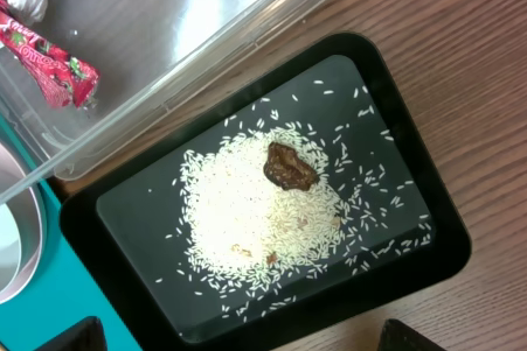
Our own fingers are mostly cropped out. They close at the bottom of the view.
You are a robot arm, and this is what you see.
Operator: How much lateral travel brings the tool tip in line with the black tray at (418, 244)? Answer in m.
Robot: Something like 0.142 meters to the right.
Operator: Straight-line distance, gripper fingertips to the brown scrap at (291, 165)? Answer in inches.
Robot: The gap is 7.9 inches.
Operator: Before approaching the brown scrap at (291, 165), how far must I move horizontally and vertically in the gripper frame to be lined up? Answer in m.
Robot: Move the gripper 0.037 meters to the right and 0.022 meters down.
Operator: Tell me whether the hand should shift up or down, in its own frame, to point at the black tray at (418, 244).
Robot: To aim directly at the black tray at (418, 244), the end effector must shift, in its own frame, down.
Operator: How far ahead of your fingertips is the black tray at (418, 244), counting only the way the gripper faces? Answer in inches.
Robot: It's 7.4 inches.
